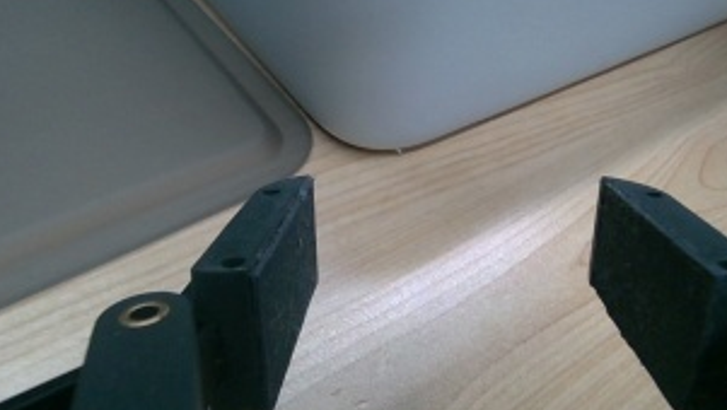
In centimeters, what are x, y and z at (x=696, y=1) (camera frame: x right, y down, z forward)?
(16.5, -10.1, 24.2)

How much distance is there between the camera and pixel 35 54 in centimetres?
20.8

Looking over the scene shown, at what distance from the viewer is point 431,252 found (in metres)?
0.164

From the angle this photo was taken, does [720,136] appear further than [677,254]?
Yes

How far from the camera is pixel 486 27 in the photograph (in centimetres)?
16.0

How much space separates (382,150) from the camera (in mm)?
193

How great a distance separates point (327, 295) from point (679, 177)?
0.148m

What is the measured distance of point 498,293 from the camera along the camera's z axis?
0.156m

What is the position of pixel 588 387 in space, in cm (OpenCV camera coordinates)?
(6.1, 4.9, 13.8)

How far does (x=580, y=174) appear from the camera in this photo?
0.194 m

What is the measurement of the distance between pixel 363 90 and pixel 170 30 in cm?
11.0

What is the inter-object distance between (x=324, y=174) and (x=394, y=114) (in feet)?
0.105

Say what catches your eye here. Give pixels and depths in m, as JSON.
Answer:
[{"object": "lid", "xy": [42, 78], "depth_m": 0.199}, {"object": "tray wall", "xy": [498, 30], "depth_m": 0.164}]

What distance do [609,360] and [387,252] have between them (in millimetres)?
71

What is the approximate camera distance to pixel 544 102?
222 mm

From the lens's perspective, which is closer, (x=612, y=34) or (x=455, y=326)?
(x=455, y=326)

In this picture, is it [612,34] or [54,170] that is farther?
[612,34]

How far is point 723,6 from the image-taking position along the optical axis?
267mm
